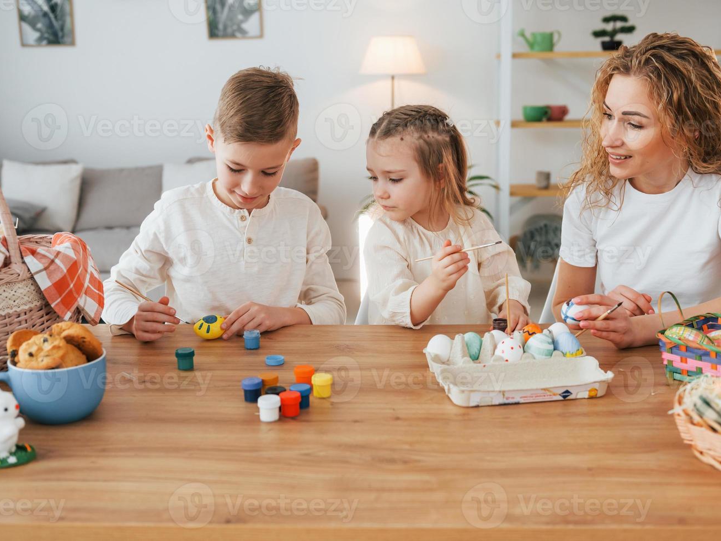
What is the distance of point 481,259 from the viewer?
177 centimetres

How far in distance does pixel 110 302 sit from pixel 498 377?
870 millimetres

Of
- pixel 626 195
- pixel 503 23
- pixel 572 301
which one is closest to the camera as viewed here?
pixel 572 301

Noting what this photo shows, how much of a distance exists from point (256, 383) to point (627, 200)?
1.11 m

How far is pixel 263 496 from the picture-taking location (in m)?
0.81

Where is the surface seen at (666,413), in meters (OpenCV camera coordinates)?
(0.45, 0.21, 1.01)

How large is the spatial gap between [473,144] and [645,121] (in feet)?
10.5

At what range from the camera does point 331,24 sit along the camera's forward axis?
4595 mm

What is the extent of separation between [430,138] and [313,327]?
1.94 ft

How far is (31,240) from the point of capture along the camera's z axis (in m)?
1.29

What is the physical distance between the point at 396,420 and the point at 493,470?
190mm

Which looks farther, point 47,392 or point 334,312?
point 334,312

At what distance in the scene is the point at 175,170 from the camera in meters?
4.29

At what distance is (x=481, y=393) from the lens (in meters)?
1.04

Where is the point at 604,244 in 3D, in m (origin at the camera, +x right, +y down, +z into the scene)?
(0.63, -0.07, 1.76)

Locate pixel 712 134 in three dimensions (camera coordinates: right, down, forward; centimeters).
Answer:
(83, -32, 161)

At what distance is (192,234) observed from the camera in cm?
176

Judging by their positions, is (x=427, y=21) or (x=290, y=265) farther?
(x=427, y=21)

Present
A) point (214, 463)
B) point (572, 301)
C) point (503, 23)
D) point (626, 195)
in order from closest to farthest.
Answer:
point (214, 463)
point (572, 301)
point (626, 195)
point (503, 23)

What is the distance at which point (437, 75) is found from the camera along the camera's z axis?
15.2 feet

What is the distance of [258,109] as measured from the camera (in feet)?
5.18

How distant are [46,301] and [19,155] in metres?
4.21
